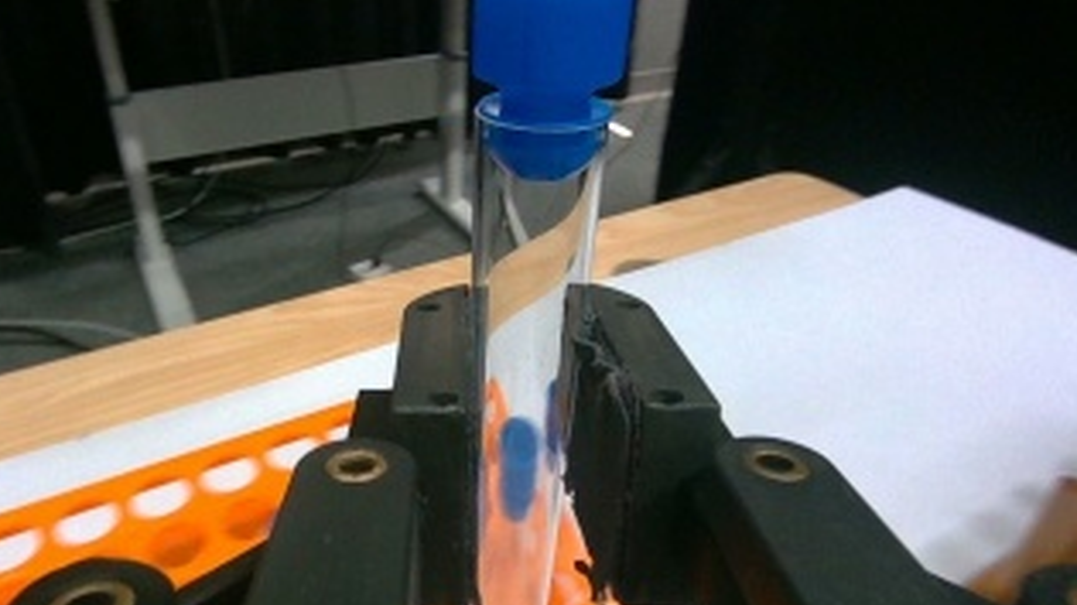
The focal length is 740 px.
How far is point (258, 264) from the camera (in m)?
1.668
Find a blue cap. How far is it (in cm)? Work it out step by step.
Location: (555, 1)
Edges: (473, 66), (623, 66)
Apparent size = 623 - 473 = 150 px
True size ≈ 1.3 cm
Distance = focal length * true size / apparent size = 740 * 1.3 / 150 = 6.4 cm
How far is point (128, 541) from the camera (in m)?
0.223
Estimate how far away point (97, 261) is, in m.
1.699
